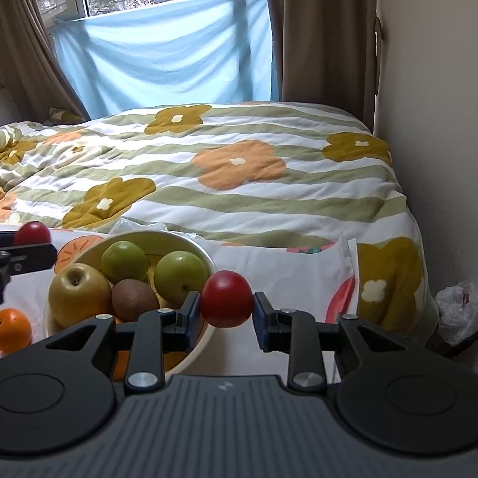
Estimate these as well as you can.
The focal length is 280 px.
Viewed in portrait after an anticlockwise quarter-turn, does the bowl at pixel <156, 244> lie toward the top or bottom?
bottom
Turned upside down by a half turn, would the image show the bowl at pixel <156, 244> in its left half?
no
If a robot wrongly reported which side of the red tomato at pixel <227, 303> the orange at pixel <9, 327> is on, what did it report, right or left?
right
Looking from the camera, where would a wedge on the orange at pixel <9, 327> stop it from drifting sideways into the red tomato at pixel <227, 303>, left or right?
right
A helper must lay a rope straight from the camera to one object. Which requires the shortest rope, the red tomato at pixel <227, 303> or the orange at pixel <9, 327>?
the red tomato
